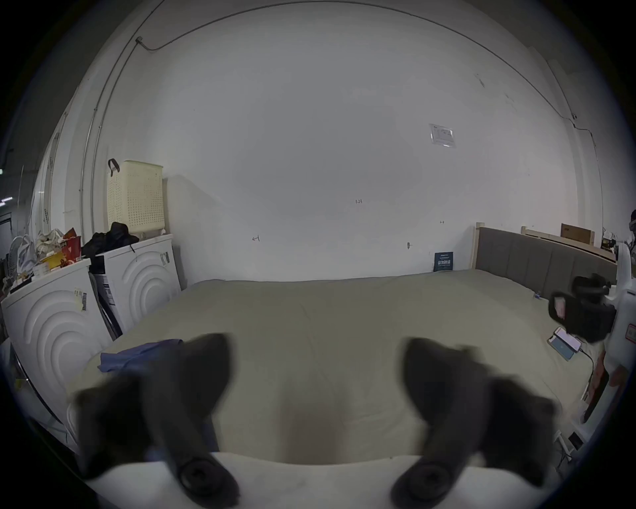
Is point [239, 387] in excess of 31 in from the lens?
No.

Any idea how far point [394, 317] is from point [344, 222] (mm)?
About 649 mm.

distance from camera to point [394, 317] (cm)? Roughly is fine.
About 65 cm.

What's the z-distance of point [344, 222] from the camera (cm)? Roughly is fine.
About 111 cm.

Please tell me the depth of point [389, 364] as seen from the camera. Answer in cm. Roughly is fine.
About 43 cm.

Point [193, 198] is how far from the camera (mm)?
About 1066 mm.

